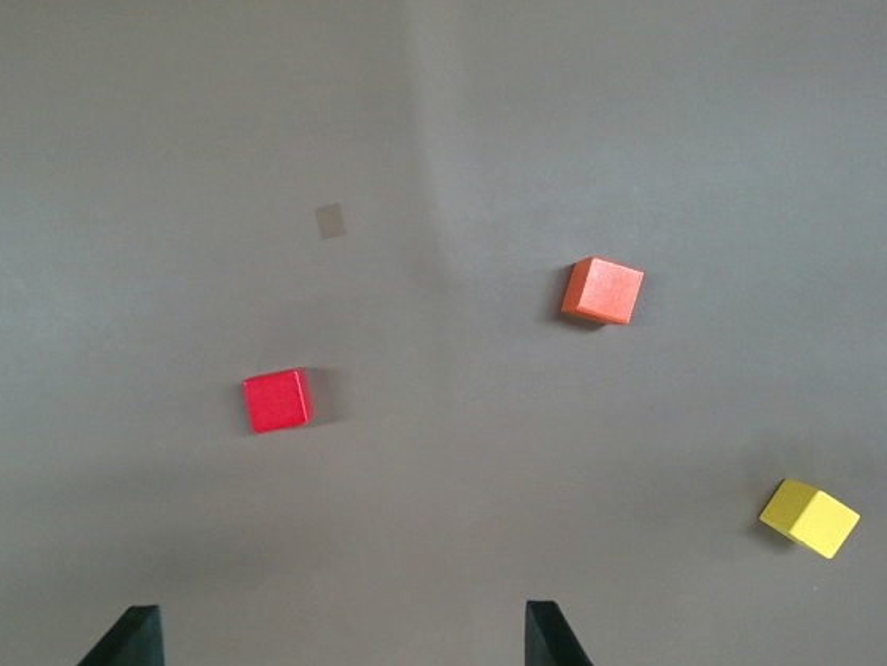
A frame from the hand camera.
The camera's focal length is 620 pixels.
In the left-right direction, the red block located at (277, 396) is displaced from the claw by 3 in left.
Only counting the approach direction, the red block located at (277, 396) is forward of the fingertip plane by 15 in.
